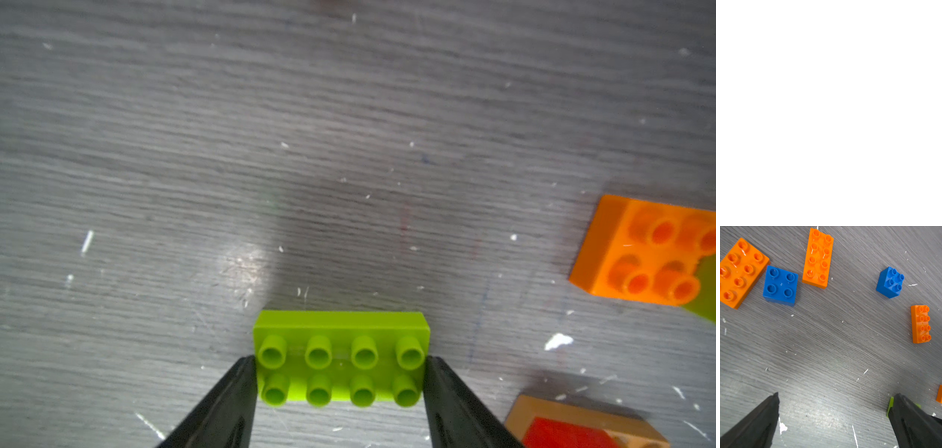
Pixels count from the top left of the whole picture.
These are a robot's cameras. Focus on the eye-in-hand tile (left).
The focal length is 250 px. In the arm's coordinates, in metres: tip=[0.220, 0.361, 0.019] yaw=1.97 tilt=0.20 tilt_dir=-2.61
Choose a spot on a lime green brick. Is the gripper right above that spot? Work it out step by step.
Lime green brick: at (340, 348)
Going straight down, the gripper lands at: (349, 368)
Gap right in the picture ≈ -0.003 m
Gap up in the picture ≈ 0.011 m
Picture right, in the arm's axes = (cos(yaw), sin(yaw)) = (cos(1.97), sin(1.97)) = (-0.389, 0.921)
Picture up, in the arm's axes = (-sin(yaw), cos(yaw)) = (-0.921, -0.389)
Move = gap right × picture right + gap up × picture up = -0.003 × (-0.389, 0.921) + 0.011 × (-0.921, -0.389) = (-0.009, -0.007) m
New position = tip + move = (0.220, 0.361) + (-0.009, -0.007) = (0.211, 0.354) m
Distance to move = √((-0.009)² + (-0.007)²) = 0.011 m
Lined up (within 0.02 m)? 0.011 < 0.02, so yes
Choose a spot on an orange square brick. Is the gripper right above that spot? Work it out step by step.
Orange square brick: at (643, 253)
Going straight down, the gripper lands at: (349, 368)
Gap right in the picture ≈ 0.095 m
Gap up in the picture ≈ 0.045 m
Picture right, in the arm's axes = (cos(yaw), sin(yaw)) = (cos(1.97), sin(1.97)) = (-0.389, 0.921)
Picture up, in the arm's axes = (-sin(yaw), cos(yaw)) = (-0.921, -0.389)
Move = gap right × picture right + gap up × picture up = 0.095 × (-0.389, 0.921) + 0.045 × (-0.921, -0.389) = (-0.078, 0.070) m
New position = tip + move = (0.220, 0.361) + (-0.078, 0.070) = (0.142, 0.431) m
Distance to move = √((-0.078)² + 0.070²) = 0.105 m
Lined up (within 0.02 m)? 0.105 ≥ 0.02, so no
